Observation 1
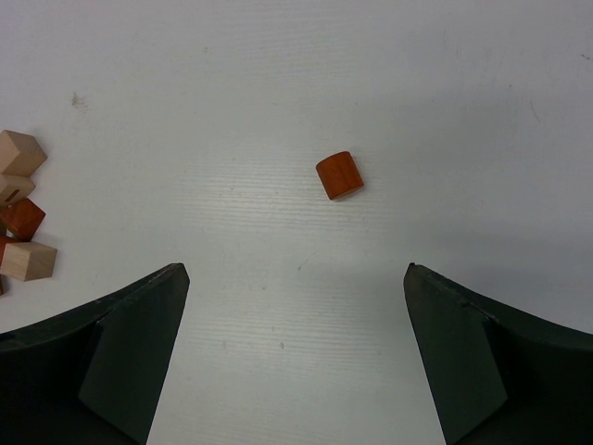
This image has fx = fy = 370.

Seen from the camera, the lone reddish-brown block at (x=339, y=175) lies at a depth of 27.4 cm.
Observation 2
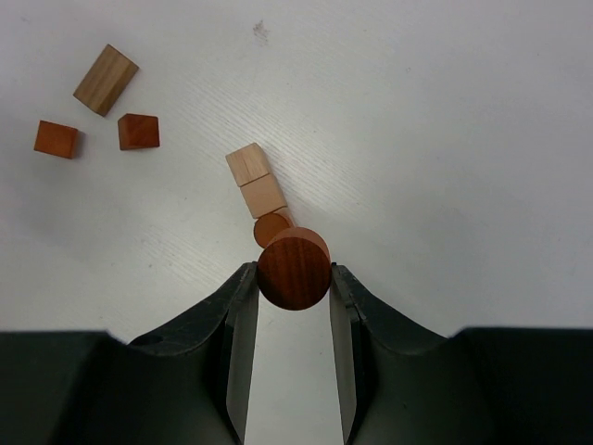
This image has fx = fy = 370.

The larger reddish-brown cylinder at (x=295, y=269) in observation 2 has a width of 2.8 cm.
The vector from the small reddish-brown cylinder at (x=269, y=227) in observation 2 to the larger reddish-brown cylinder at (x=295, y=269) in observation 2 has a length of 14.2 cm.
